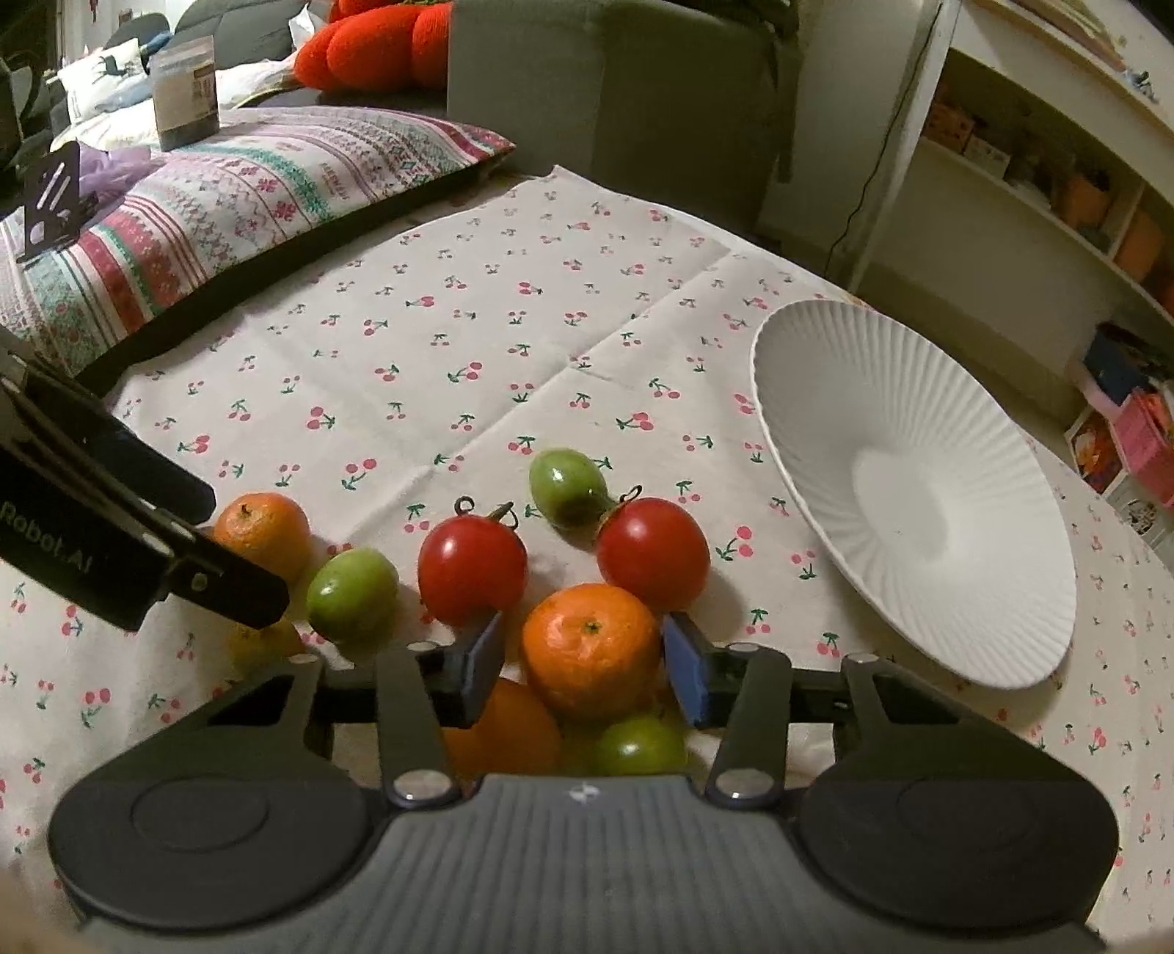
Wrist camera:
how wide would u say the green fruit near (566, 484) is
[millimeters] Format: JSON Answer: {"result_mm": 27}
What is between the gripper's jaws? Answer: A small orange citrus fruit.
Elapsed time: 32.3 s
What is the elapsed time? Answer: The elapsed time is 32.3 s.
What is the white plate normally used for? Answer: It is normally used for serving or holding food.
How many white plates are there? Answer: There is one white plate.
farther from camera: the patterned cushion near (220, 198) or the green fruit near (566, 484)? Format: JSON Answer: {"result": "patterned cushion"}
